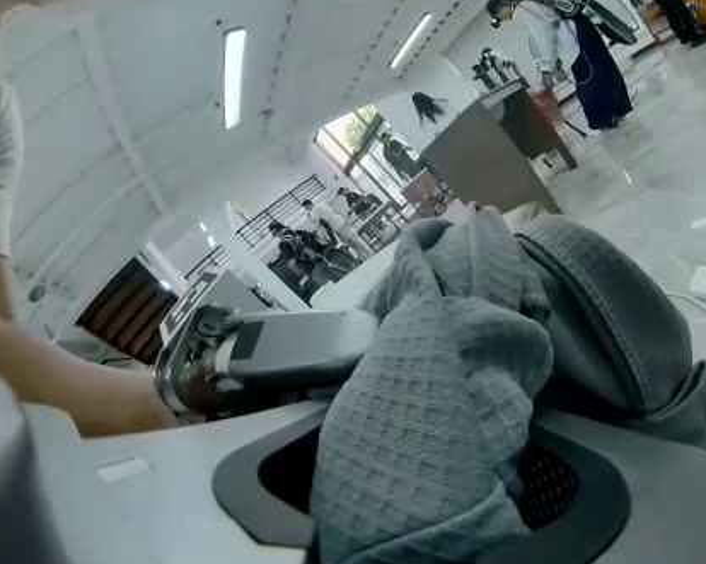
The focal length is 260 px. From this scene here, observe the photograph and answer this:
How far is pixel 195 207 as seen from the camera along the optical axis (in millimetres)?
3224

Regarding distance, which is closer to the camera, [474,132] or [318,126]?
[474,132]

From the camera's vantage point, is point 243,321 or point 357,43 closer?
point 243,321

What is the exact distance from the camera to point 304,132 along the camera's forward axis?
388.9 centimetres

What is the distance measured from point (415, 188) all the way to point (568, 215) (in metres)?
3.531

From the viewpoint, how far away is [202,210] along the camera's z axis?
10.667 feet

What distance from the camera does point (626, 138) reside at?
0.872 metres

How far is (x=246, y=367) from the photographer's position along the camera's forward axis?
105 millimetres

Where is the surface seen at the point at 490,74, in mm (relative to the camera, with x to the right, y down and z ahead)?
(682, -1158, 1029)

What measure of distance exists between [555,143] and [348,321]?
193.1 centimetres

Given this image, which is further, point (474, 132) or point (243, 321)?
point (474, 132)

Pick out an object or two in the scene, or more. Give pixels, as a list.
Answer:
- cloth (440, 442)

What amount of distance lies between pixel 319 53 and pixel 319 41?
208 millimetres

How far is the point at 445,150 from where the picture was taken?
115.4 cm

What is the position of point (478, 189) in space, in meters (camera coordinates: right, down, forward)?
(0.632, -0.485, 1.176)

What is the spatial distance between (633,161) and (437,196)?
3598 millimetres

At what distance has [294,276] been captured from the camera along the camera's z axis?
3647 millimetres

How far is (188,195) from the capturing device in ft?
10.532
